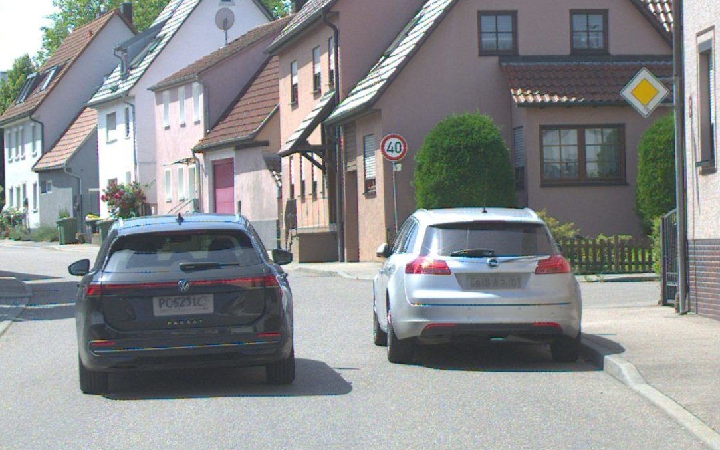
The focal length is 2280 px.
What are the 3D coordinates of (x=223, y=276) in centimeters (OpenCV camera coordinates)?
(-106, 40, 1772)

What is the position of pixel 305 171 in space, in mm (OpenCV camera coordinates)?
(-1601, -1549, 66843)

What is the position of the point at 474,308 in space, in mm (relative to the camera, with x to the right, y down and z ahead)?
(1042, 752, 20804)

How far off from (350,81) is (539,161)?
27.1 feet

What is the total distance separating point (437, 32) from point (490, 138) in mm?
3372

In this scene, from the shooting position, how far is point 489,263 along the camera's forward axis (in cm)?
2085

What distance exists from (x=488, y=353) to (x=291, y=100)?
49.7 metres

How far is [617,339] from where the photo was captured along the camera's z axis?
22252 mm

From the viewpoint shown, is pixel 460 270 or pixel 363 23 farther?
pixel 363 23

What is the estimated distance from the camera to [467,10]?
50688mm

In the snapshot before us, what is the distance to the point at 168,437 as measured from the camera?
581 inches

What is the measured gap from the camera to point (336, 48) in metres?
60.3

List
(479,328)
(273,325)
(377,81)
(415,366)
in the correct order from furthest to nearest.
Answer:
(377,81)
(479,328)
(415,366)
(273,325)

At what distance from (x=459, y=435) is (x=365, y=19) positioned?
41.3 metres

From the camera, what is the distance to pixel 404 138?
5003 cm

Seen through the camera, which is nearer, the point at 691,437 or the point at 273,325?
the point at 691,437

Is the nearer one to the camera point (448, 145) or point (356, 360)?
point (356, 360)

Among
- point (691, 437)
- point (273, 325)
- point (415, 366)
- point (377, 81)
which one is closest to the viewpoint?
point (691, 437)

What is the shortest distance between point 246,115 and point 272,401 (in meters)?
58.9

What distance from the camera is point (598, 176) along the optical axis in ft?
164

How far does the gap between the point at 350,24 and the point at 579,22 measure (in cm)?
800

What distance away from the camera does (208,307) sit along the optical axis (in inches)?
700

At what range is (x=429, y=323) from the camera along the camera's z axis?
2112 centimetres
